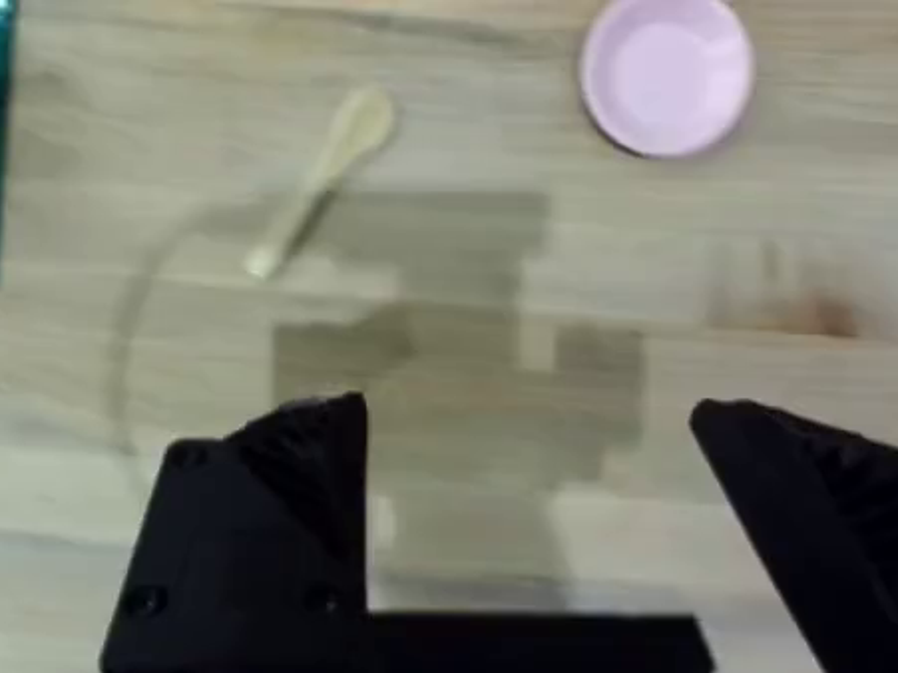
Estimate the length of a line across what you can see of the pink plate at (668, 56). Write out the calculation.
Actual span ≈ 8.3 cm
Edge pixels: (580, 78), (753, 78)
Span in pixels = 753 - 580 = 173 px
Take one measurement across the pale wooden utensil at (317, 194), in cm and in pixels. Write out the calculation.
Actual span ≈ 11.1 cm
Edge pixels: (261, 278), (386, 91)
Span in pixels = sqrt((386 - 261)^2 + (278 - 91)^2) = 225 px
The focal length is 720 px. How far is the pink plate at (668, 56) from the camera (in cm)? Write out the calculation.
Distance = focal length * actual span / span in pixels = 720 * 8.3 / 173 = 34.5 cm
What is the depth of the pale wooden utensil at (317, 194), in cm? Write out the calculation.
Distance = focal length * actual span / span in pixels = 720 * 11.1 / 225 = 35.5 cm
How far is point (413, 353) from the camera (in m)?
0.371
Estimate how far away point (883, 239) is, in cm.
36.2
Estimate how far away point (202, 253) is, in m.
0.367
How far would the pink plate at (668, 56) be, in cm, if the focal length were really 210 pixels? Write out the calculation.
Distance = focal length * actual span / span in pixels = 210 * 8.3 / 173 = 10.1 cm
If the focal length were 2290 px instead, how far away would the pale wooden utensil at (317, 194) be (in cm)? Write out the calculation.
Distance = focal length * actual span / span in pixels = 2290 * 11.1 / 225 = 113.0 cm
